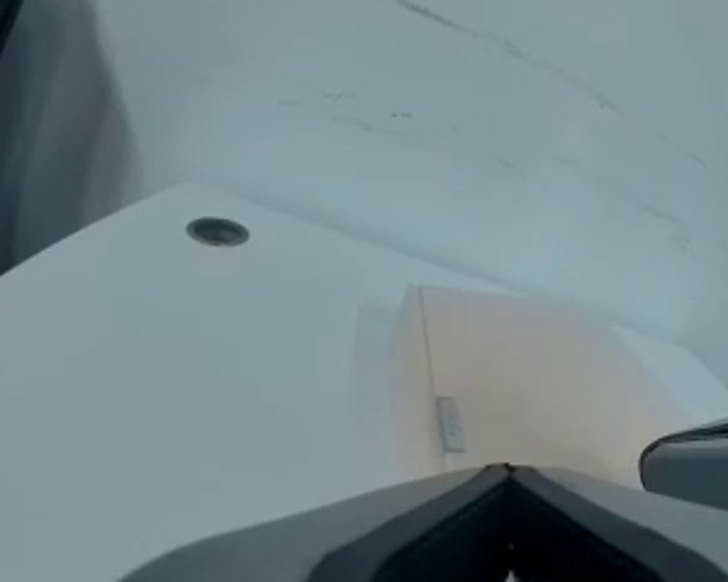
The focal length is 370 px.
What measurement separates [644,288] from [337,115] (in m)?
0.561

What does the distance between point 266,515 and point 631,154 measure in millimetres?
586

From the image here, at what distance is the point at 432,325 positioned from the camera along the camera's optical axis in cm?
26.3

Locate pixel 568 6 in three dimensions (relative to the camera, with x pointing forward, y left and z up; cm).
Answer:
(35.2, -22.9, 37.9)

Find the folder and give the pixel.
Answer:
(527,366)

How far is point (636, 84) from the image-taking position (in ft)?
1.216

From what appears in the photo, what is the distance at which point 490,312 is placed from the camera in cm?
29.4

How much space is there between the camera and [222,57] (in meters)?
0.467

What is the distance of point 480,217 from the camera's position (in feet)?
1.653

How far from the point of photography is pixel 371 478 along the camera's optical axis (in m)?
0.229

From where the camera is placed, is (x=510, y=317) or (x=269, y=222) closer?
(x=510, y=317)

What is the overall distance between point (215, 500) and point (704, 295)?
76.9cm

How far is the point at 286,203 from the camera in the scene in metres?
0.541

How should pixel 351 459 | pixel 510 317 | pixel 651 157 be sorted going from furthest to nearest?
pixel 651 157, pixel 510 317, pixel 351 459

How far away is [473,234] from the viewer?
516 mm

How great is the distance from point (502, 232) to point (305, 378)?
1.180ft

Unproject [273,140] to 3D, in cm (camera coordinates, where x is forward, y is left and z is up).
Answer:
(50.6, 12.9, 20.0)

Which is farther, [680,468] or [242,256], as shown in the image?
[242,256]
